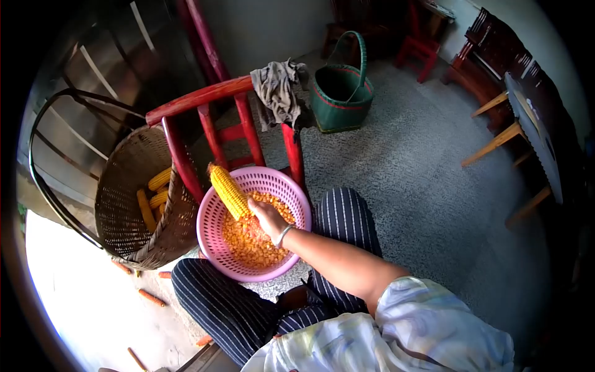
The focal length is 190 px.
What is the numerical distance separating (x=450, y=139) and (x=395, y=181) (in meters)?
0.679

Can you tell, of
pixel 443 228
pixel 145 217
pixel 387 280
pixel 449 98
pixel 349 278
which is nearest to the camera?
pixel 387 280

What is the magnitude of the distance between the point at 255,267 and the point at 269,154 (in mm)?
564

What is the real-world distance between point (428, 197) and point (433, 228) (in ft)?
0.558

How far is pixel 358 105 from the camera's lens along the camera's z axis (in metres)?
0.733

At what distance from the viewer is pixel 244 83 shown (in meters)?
0.347

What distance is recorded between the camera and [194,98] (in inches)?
12.93

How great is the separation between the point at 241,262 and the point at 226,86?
1.450 ft

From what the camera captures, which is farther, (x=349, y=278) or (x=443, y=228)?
(x=443, y=228)

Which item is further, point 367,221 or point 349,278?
point 367,221

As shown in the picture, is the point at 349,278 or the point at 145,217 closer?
the point at 349,278

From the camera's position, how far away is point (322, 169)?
890 millimetres

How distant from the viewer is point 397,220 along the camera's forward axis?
2.713ft

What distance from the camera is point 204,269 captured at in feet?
1.122

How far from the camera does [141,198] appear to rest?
60.8 centimetres

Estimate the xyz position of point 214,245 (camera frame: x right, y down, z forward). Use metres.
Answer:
(-0.250, 0.172, 0.443)

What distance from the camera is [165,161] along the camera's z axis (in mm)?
669

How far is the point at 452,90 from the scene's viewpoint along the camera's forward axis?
140.3cm

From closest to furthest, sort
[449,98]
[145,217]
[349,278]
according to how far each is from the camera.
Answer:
[349,278], [145,217], [449,98]

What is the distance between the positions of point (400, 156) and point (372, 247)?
29.99 inches

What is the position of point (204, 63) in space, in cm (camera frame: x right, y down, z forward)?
(-44.9, -50.5, 62.1)

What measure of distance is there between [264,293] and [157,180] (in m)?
0.683

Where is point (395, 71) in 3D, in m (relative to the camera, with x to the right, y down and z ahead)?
(0.689, -0.866, 1.219)
